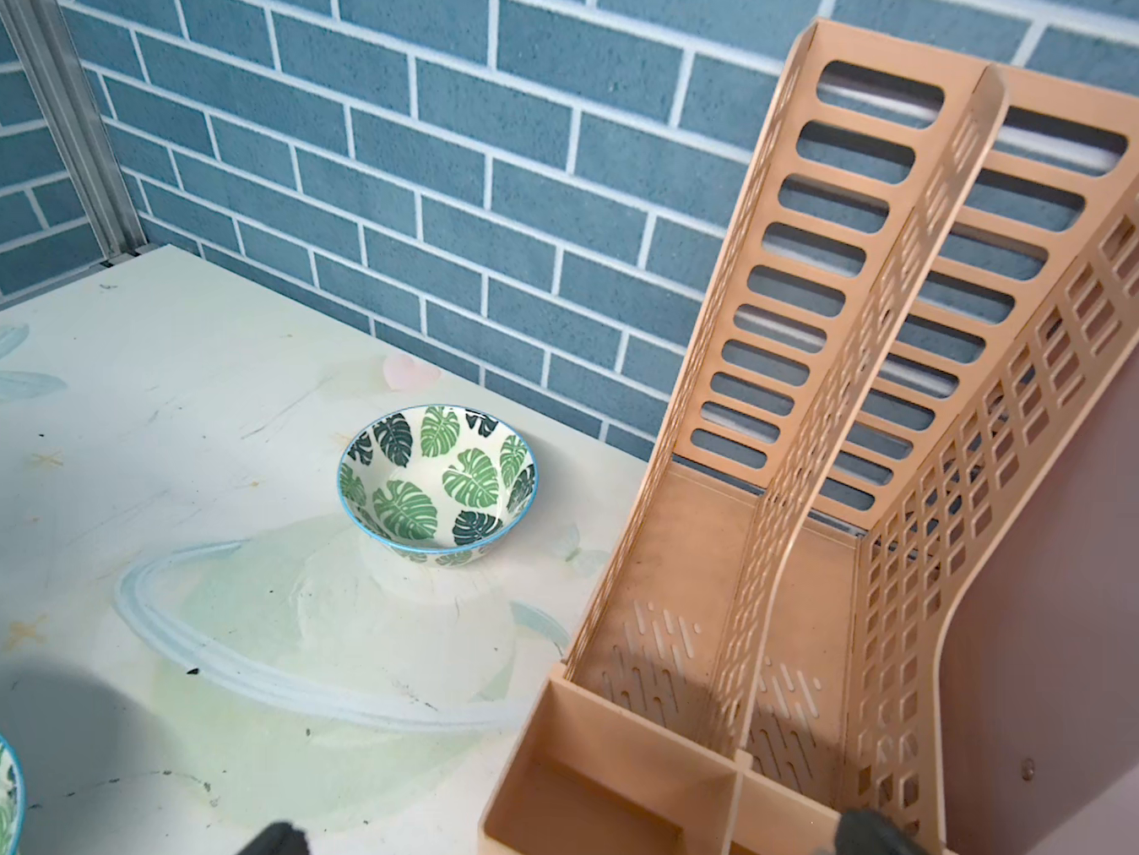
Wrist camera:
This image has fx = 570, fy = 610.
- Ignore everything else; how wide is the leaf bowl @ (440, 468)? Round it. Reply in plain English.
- The real-world width of the leaf bowl @ (440, 468) is close to 0.11 m.
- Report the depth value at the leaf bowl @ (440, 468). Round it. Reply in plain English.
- The leaf bowl @ (440, 468) appears at a camera distance of 0.42 m.
